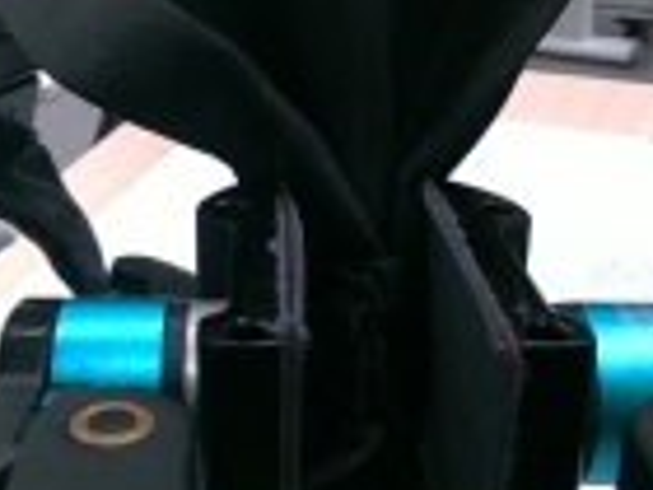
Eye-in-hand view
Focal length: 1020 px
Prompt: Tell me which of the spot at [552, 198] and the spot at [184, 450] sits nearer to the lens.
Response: the spot at [184, 450]

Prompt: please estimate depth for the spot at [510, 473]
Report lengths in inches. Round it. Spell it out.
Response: three inches

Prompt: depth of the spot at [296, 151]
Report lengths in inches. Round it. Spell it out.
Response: three inches

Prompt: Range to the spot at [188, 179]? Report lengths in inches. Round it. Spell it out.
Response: twenty-two inches

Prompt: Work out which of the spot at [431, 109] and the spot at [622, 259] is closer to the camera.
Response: the spot at [431, 109]

